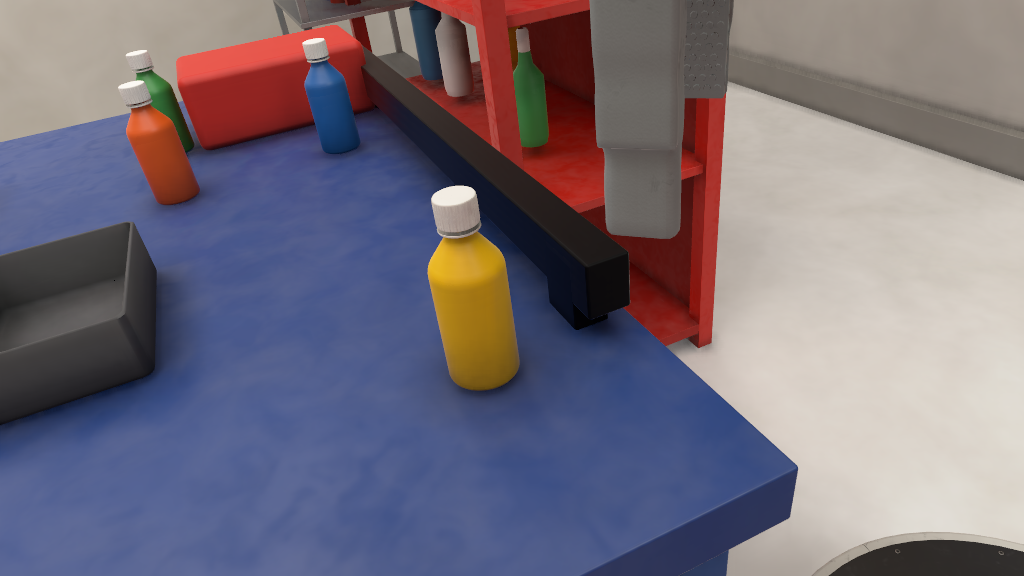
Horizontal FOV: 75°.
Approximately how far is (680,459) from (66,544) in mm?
315

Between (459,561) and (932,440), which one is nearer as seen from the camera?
(459,561)

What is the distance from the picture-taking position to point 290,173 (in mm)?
730

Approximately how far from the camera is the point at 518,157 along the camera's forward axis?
4.245ft

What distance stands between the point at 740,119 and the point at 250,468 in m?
3.08

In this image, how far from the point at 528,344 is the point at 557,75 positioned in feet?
5.88

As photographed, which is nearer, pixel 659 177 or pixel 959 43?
pixel 659 177

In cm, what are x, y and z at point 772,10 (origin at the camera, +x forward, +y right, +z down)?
(316.3, 122.3, -130.3)

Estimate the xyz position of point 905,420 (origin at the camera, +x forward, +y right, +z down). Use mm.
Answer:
(1501, 877, 295)

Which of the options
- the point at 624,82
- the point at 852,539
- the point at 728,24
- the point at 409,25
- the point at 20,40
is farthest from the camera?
the point at 409,25

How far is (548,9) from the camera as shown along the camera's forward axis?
3.915 feet

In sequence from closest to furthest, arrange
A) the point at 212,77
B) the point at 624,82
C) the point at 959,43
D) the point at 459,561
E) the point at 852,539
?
the point at 624,82 < the point at 459,561 < the point at 212,77 < the point at 852,539 < the point at 959,43

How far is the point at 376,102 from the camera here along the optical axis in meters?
0.82

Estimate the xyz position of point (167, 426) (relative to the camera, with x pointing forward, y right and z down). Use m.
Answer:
(0.409, -0.209, 0.084)

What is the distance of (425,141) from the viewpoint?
0.65m

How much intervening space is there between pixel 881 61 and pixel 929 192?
712 mm

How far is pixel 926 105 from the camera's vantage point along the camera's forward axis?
8.541ft

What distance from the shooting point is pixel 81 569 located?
32.9 cm

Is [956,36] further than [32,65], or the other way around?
[32,65]

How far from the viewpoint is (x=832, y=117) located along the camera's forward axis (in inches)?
116.88

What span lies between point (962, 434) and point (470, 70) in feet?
5.15

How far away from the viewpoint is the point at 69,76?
3356 millimetres

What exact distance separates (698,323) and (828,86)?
1.79 metres
